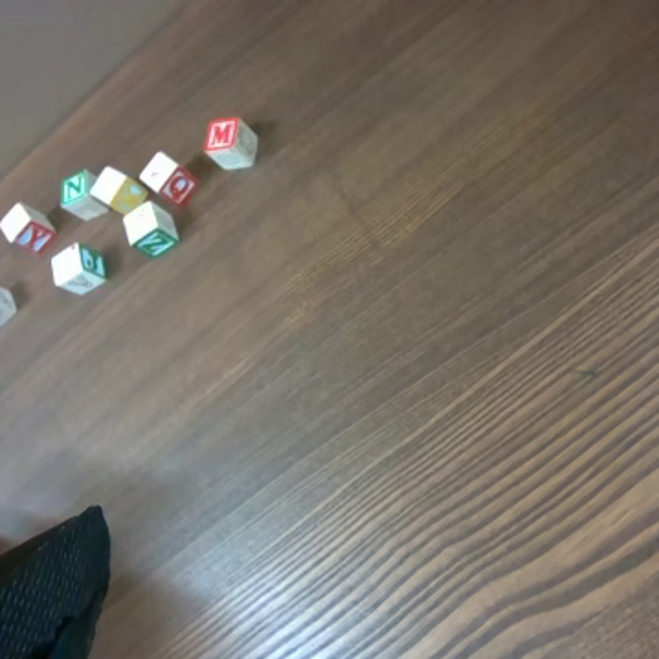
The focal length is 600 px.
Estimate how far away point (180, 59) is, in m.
0.578
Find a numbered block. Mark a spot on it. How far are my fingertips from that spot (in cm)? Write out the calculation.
Where the fingertips would meet: at (395, 547), depth ≈ 9.5 cm
Numbered block: at (232, 140), depth ≈ 48.5 cm
Ahead = object depth - fingertip depth = 48.5 - 9.5 = 39.0 cm
Right of the fingertips ≈ -13.4 cm
Down from the fingertips ≈ -18.8 cm
Distance = √(ahead² + right² + down²) = √(39.0² + (-13.4)² + (-18.8)²) = 45.3 cm
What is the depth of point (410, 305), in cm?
42.2
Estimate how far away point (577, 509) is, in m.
0.349
